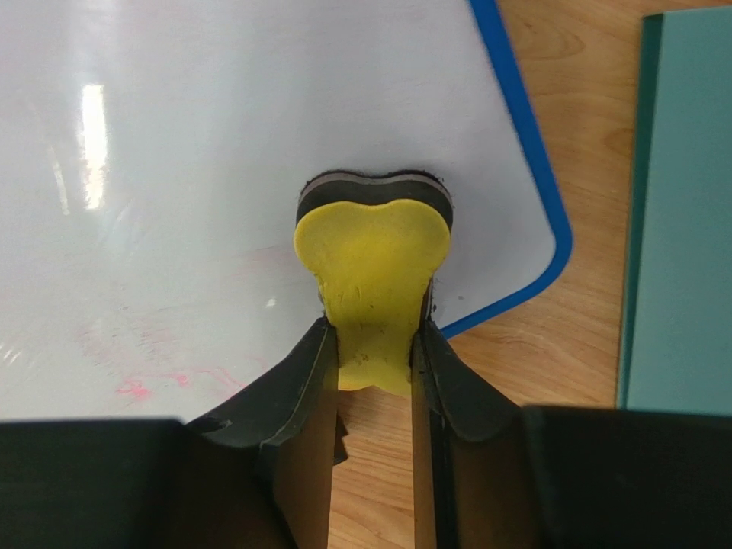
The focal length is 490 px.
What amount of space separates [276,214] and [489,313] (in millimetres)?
89

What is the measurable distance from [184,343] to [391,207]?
0.477 feet

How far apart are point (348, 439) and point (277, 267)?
7.8 centimetres

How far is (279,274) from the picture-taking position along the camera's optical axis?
19.8cm

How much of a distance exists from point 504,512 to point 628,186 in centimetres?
15.6

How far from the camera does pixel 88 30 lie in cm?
17.6

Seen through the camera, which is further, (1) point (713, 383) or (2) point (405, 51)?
(1) point (713, 383)

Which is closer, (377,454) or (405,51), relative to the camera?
(405,51)

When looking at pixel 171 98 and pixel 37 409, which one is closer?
pixel 171 98

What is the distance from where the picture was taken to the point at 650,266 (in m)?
0.17

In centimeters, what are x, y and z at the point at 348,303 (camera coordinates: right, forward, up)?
(-0.4, 13.0, -0.8)

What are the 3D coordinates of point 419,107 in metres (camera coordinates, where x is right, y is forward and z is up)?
(0.017, 0.157, 0.053)

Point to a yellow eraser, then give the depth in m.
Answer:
(373, 274), 0.125 m

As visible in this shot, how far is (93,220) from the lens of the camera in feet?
0.70

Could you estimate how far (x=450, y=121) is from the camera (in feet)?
0.51

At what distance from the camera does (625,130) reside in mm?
168

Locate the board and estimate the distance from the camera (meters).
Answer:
(176, 149), 0.188 meters

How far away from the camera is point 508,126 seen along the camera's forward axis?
155 mm

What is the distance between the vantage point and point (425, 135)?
0.16 metres
